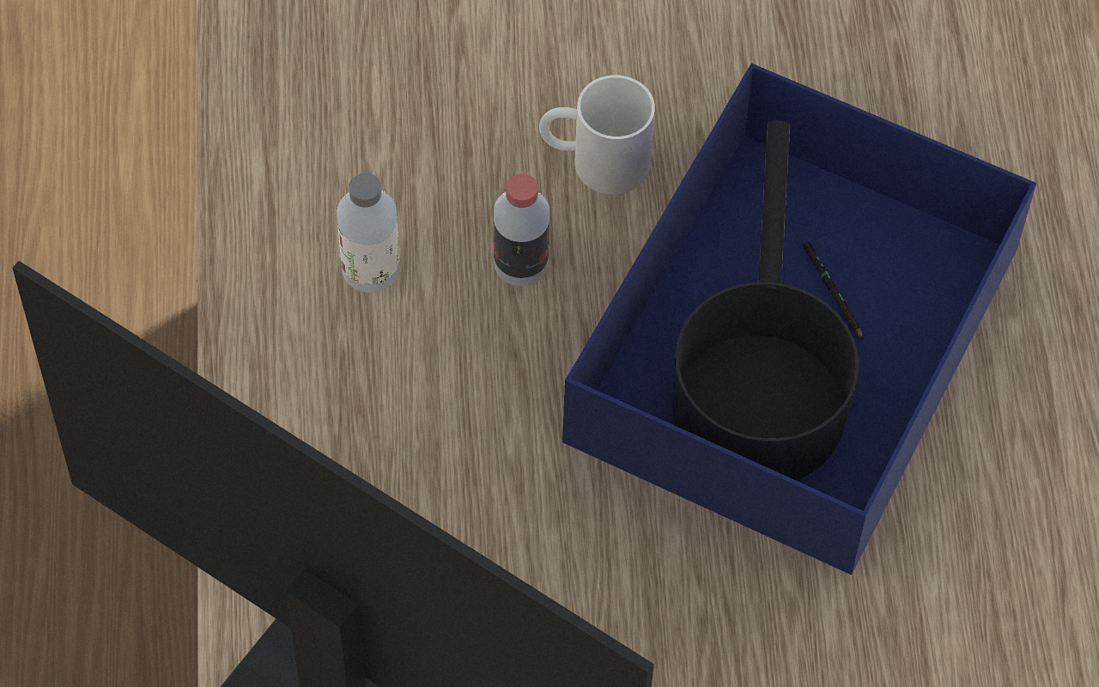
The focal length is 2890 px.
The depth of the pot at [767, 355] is 2.78 m.
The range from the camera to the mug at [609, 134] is 2.91 m.
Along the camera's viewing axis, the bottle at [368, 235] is 2.73 m out.
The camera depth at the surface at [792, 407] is 2.76 m.
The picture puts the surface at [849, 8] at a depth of 3.00 m.
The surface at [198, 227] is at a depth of 2.86 m.
